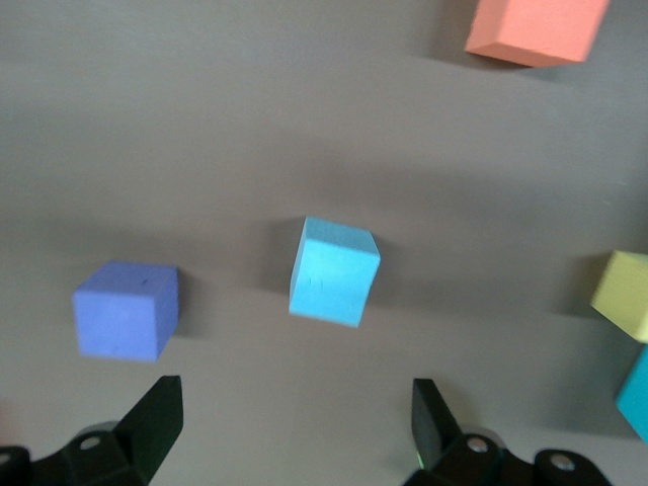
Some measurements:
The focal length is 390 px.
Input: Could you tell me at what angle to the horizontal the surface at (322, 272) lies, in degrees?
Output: About 1 degree
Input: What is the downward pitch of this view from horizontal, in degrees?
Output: About 70 degrees
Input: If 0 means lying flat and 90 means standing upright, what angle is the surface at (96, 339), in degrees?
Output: About 0 degrees
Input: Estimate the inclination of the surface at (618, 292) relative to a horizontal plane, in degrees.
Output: About 89 degrees
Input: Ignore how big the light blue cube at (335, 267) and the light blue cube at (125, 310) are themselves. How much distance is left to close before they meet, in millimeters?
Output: About 106 mm
